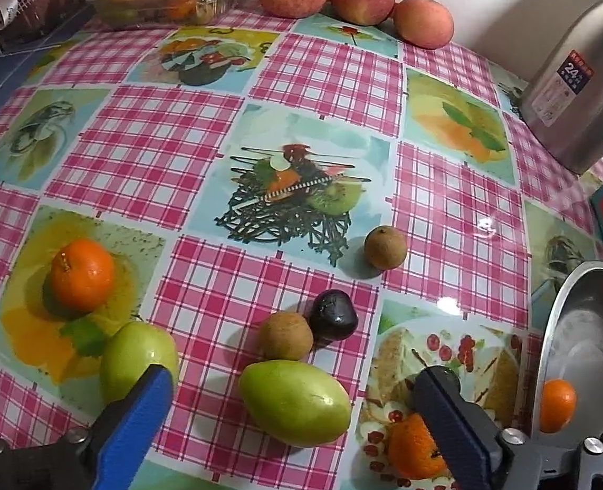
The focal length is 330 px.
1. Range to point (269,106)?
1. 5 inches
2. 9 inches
2.
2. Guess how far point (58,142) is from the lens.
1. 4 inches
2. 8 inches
2.
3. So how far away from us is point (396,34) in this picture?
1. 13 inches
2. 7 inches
1.
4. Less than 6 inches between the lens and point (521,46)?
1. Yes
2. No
2.
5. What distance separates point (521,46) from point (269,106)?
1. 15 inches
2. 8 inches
1.
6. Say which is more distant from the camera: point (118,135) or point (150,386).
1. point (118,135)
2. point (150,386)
1.
